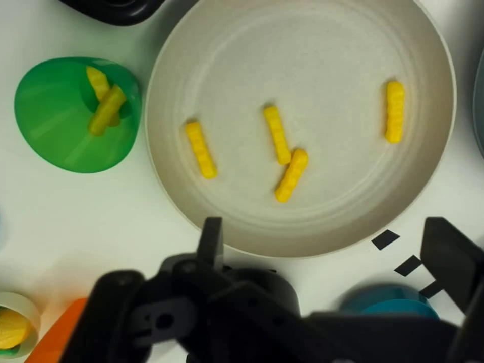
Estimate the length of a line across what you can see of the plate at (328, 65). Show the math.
True span ≈ 24.6 cm
Edges: (145, 128), (451, 128)
Apparent span = 451 − 145 = 306 px
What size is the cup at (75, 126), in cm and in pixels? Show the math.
True span ≈ 8.4 cm
Edges: (72, 172), (81, 57)
Apparent span = √((81 − 72)² + (172 − 57)²) = 115 px
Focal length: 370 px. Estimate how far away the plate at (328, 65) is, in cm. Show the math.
Distance = focal length × true span / apparent span = 370 × 24.6 / 306 = 29.7 cm
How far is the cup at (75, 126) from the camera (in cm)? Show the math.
Distance = focal length × true span / apparent span = 370 × 8.4 / 115 = 27.0 cm
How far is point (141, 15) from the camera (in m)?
0.26
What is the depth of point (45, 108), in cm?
26.0
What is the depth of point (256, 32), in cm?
28.9
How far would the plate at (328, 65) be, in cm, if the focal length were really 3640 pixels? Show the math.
Distance = focal length × true span / apparent span = 3640 × 24.6 / 306 = 292.6 cm
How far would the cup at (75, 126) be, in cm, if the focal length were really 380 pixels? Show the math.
Distance = focal length × true span / apparent span = 380 × 8.4 / 115 = 27.8 cm
